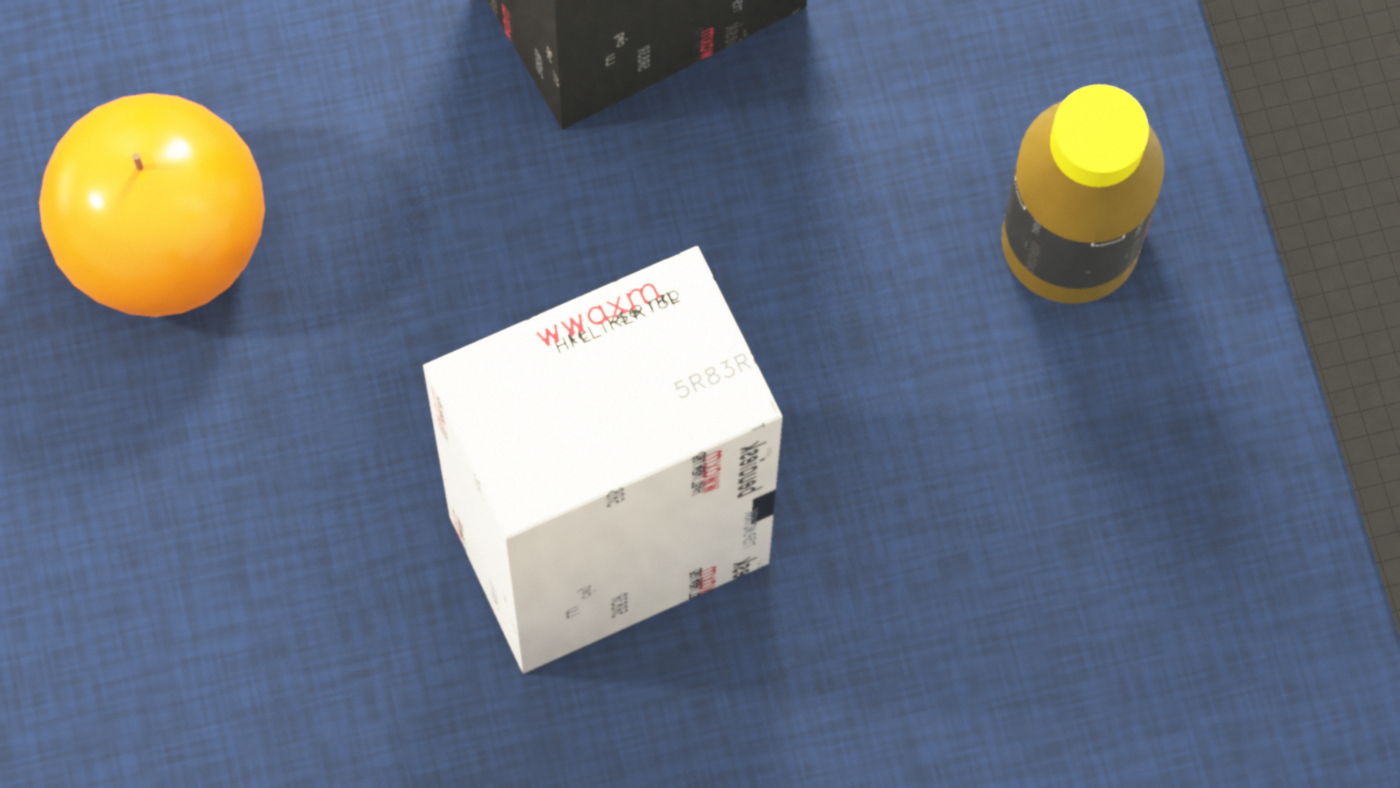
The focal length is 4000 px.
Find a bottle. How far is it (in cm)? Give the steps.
Position in the image: (1082, 196)
Endpoints: (1014, 175), (1152, 212)
Apparent size = √((1152 − 1014)² + (212 − 175)²) = 143 px
Real size ≈ 4.7 cm
Distance = focal length × real size ÷ apparent size = 4000 × 4.7 ÷ 143 = 131.5 cm
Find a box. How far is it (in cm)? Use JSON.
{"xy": [608, 457], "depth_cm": 118.1}
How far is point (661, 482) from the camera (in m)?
1.193
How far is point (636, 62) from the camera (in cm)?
136.4
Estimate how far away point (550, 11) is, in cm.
129.6
